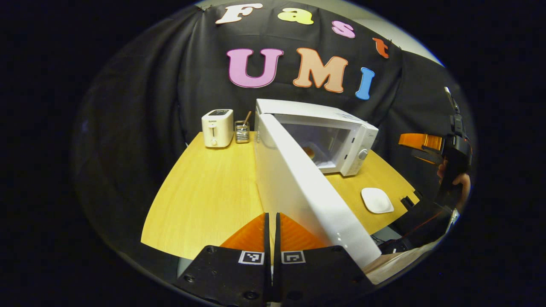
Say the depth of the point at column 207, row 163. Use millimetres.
The camera is 485mm from the point at column 207, row 163.
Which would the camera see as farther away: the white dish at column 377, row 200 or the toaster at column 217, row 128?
The toaster sits farther back.
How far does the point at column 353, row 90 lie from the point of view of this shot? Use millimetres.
Roughly 674mm from the viewpoint.
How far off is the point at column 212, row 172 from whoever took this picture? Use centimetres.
Its depth is about 44.2cm.
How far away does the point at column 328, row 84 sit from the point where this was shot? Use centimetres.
I'd say 66.2cm.
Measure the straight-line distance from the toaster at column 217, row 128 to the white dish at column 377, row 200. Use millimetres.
About 713mm, straight-line.
